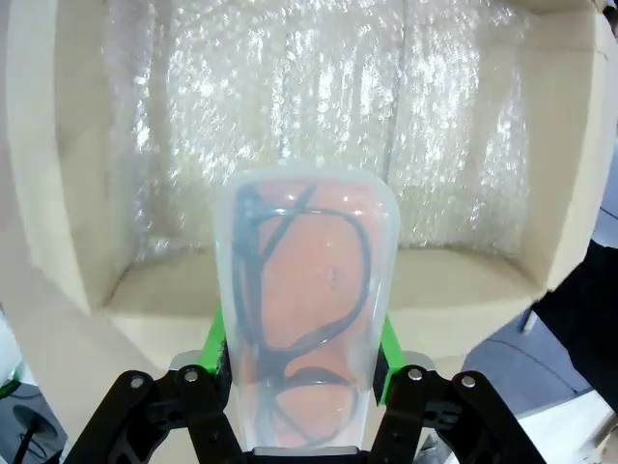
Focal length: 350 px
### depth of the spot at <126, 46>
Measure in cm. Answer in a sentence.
Along the camera's viewing axis, the spot at <126, 46> is 21.0 cm out.

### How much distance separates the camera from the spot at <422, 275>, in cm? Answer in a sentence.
The estimated depth of the spot at <422, 275> from the camera is 27.9 cm.

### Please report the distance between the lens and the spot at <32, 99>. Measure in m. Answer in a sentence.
Measured from the camera, the spot at <32, 99> is 0.155 m away.

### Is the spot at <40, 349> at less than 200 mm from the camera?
No.

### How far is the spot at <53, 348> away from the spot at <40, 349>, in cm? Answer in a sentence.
The distance from the spot at <53, 348> to the spot at <40, 349> is 2.7 cm.

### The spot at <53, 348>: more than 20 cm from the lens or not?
Yes.

